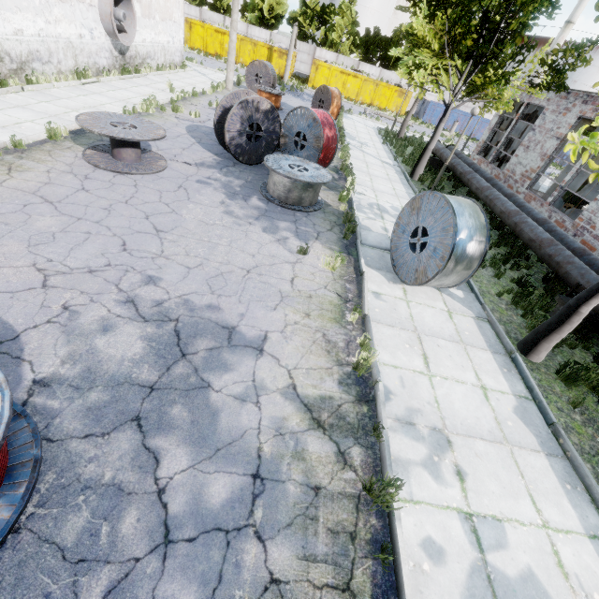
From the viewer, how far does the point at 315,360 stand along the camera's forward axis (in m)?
4.73

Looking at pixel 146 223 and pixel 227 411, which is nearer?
pixel 227 411

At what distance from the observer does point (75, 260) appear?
16.6 feet

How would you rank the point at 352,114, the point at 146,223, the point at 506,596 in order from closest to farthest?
1. the point at 506,596
2. the point at 146,223
3. the point at 352,114

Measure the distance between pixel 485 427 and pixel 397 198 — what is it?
375 inches

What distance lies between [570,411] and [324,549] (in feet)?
16.9

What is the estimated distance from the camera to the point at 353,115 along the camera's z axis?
2664cm

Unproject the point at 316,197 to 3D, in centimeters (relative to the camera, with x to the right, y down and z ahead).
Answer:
(53, -310, 913)

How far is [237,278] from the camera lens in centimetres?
577

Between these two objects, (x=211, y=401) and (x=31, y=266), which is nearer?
(x=211, y=401)

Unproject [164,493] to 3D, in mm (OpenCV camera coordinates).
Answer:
(-1348, 1935, 2984)

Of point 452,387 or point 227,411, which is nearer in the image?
point 227,411

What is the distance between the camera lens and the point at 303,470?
137 inches

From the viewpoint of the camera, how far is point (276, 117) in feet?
32.9

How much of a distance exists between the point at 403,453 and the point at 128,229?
629 centimetres

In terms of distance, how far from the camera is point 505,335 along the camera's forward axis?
6.34 meters

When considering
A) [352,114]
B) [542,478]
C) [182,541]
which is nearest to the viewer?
[182,541]

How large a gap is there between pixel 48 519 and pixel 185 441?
124 centimetres

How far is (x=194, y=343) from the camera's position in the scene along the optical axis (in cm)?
440

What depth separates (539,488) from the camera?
405cm

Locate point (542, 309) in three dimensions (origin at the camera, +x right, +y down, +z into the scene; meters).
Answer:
(5.79, 0.23, 7.14)

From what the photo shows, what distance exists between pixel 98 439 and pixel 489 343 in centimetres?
681

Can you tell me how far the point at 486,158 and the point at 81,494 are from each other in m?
24.7
